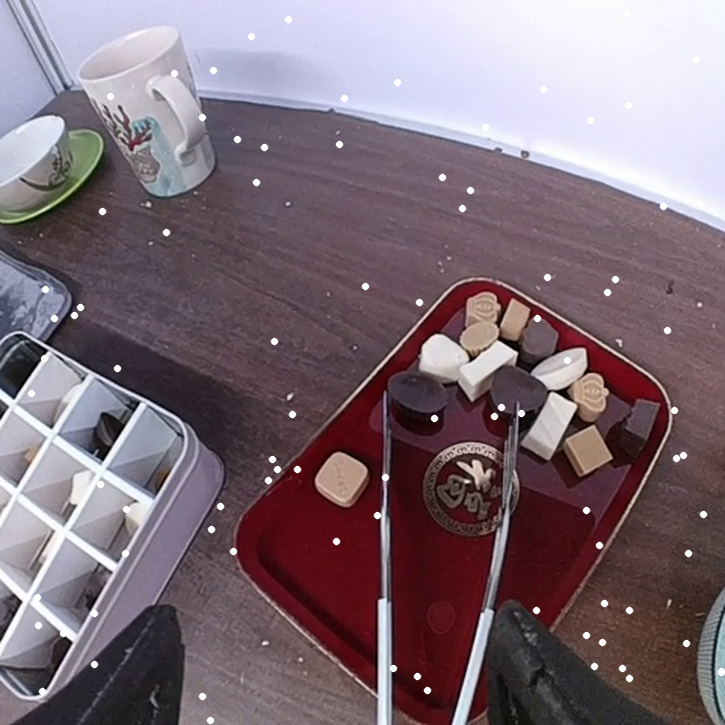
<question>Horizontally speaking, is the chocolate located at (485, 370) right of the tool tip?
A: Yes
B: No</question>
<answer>A: Yes</answer>
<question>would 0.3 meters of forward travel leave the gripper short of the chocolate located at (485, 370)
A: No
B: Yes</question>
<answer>A: No</answer>
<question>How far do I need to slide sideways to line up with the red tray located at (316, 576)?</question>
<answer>left: 0.006 meters</answer>
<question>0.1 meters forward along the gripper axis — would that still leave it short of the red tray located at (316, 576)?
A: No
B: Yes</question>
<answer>B: Yes</answer>
